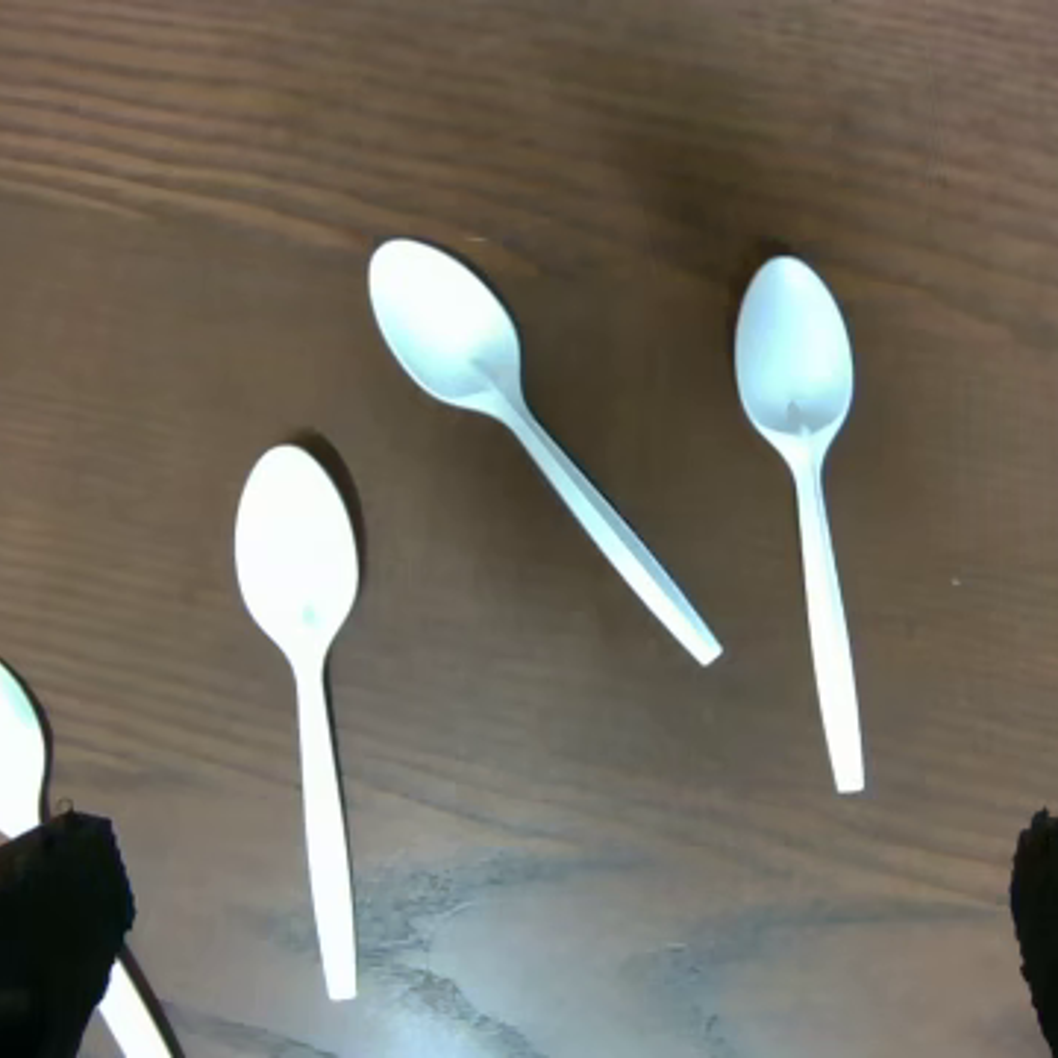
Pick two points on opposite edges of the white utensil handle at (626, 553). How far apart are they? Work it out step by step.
True size: about 10.3 cm
Edge pixels: (505, 407), (712, 656)
Apparent size = sqrt((712 - 505)^2 + (656 - 407)^2) = 324 px
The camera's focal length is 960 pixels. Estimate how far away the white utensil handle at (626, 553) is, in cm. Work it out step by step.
Depth = focal length * true size / apparent size = 960 * 10.3 / 324 = 30.5 cm
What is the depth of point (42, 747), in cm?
29.9
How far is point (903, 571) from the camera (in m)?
0.306
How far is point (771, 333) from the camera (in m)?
0.307
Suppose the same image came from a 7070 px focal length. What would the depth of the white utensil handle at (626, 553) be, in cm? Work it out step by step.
Depth = focal length * true size / apparent size = 7070 * 10.3 / 324 = 224.8 cm
